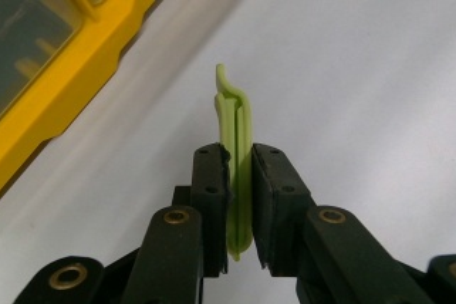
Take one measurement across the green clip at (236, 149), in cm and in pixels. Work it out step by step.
Real size ≈ 5.3 cm
Edges: (231, 84), (244, 250)
Size in pixels = sqrt((244 - 231)^2 + (250 - 84)^2) = 167 px
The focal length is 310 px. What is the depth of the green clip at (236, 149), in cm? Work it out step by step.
Distance = focal length * real size / size in pixels = 310 * 5.3 / 167 = 9.8 cm
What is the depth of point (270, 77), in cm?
16.6
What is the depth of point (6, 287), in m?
0.156
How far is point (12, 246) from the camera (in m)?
0.160
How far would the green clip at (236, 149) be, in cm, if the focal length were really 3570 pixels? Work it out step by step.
Distance = focal length * real size / size in pixels = 3570 * 5.3 / 167 = 113.3 cm
